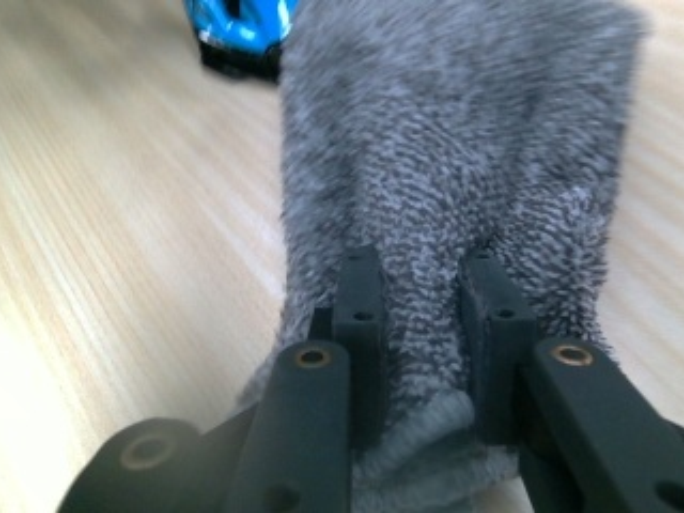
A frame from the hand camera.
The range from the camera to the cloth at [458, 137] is 9.2 centimetres.
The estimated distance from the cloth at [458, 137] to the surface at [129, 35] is 16.5 centimetres.
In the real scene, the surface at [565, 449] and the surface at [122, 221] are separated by 14.7 centimetres, point to point.
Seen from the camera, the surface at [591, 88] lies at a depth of 9.6 centimetres.
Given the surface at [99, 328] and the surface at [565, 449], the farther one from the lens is the surface at [99, 328].
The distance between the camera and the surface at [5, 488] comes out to 12.8 centimetres.
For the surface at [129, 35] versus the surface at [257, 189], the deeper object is the surface at [129, 35].
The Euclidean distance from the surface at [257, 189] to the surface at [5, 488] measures 10.6 centimetres.
